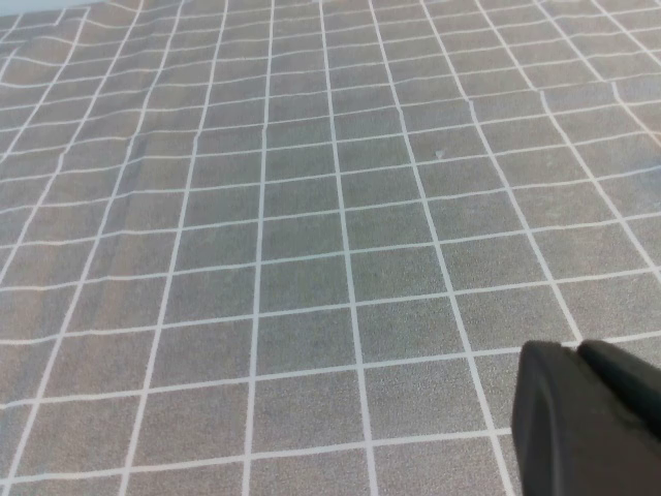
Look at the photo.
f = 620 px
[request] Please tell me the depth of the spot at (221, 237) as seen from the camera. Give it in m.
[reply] 0.376 meters
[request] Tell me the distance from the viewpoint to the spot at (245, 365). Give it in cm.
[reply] 30.0 centimeters
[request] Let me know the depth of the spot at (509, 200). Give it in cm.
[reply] 38.2 centimeters
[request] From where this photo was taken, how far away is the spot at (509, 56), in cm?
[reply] 53.3 centimeters
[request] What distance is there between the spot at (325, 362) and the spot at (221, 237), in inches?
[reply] 4.7 inches
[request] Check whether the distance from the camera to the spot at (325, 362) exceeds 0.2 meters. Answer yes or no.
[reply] Yes
